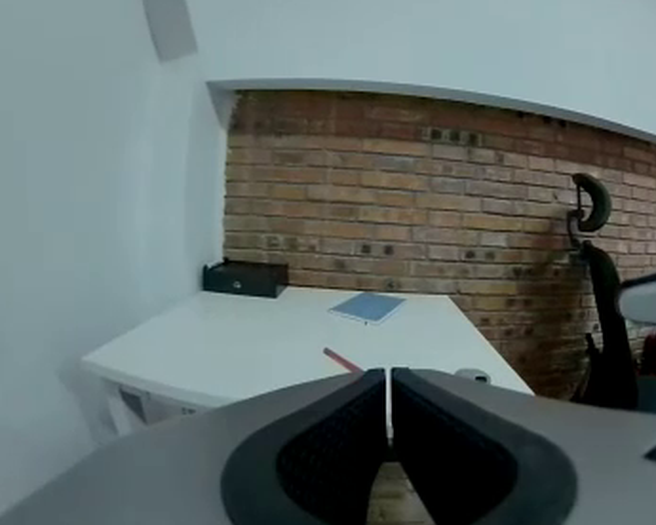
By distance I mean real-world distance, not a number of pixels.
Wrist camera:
Point (x=286, y=267) and point (x=592, y=221) sit about 967 mm from each other.
Point (x=183, y=366) and point (x=202, y=396) sit about 91 mm from each other.
Point (x=398, y=153) and point (x=312, y=31) sit about 480 mm from each other.
Between point (x=183, y=366) and point (x=189, y=221), the one closer to the camera is point (x=183, y=366).
The camera is separated from point (x=202, y=396) by 441 mm.
